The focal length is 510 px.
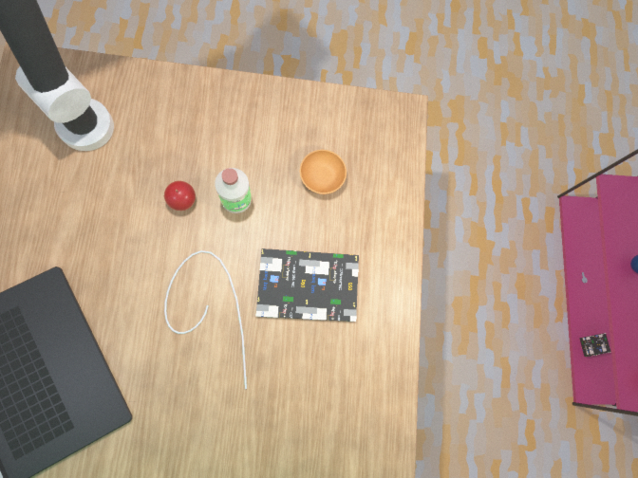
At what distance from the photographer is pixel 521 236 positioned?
189.6 centimetres

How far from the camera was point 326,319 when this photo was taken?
108.4cm

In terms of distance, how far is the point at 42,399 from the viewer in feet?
3.323

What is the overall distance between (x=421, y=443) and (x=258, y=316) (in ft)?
3.083

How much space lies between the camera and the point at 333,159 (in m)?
1.160

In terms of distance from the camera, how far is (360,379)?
1072 mm

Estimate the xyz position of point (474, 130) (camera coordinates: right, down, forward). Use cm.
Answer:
(61.2, -42.8, 198.0)

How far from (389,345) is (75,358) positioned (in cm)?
62.8

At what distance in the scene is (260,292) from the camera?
108.8cm

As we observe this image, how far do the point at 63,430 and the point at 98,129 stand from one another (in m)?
0.605

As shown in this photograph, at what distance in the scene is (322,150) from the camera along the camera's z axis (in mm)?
1146

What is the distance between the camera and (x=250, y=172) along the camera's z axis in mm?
1156

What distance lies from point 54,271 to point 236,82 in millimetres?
565

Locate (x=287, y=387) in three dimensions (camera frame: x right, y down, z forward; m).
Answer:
(-0.064, 0.305, 1.059)

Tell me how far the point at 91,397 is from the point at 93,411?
0.083 feet

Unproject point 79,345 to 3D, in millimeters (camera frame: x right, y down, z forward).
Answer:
(-468, 210, 1040)

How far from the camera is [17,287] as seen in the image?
105.7 cm
